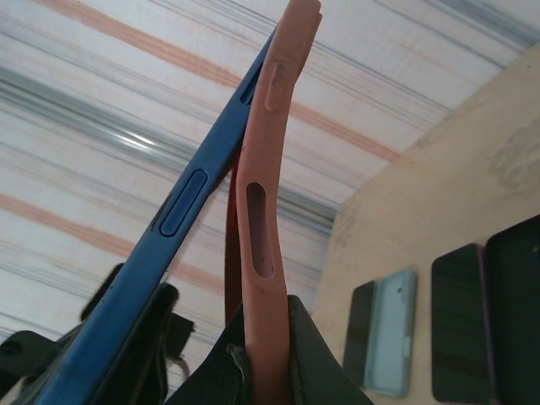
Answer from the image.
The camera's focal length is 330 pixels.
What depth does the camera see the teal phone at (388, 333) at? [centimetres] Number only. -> 41.8
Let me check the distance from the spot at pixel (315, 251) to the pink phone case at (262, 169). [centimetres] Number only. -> 76.9
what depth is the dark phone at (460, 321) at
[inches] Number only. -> 12.4
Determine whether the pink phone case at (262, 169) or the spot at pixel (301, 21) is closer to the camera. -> pink phone case at (262, 169)
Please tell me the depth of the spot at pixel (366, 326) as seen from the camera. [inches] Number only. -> 18.4
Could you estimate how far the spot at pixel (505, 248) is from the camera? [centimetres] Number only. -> 30.2
